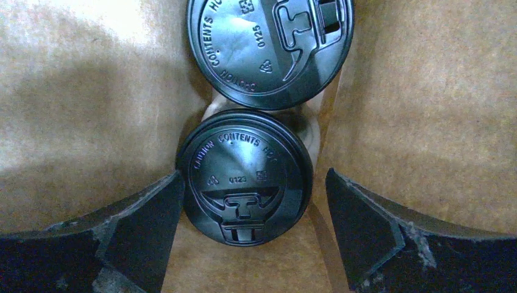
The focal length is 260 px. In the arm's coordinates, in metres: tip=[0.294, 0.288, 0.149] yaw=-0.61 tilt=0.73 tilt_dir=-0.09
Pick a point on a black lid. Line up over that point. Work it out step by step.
Black lid: pixel (261, 151)
Spot straight below the gripper: (254, 176)
Gap right in the image ≈ 0.004 m
Gap up in the image ≈ 0.015 m
Image right, in the arm's axes = (cos(yaw), sin(yaw)) = (cos(-0.61), sin(-0.61)) = (0.820, -0.573)
Image up, in the arm's axes = (-sin(yaw), cos(yaw)) = (0.573, 0.820)
Move = gap right * image right + gap up * image up = 0.004 * (0.820, -0.573) + 0.015 * (0.573, 0.820) = (0.012, 0.010) m
Target = tip + move = (0.294, 0.288) + (0.012, 0.010) = (0.306, 0.298) m
Distance to move = sqrt(0.012^2 + 0.010^2) = 0.016 m
Already lined up (within 0.02 m)? 0.016 < 0.02, so yes
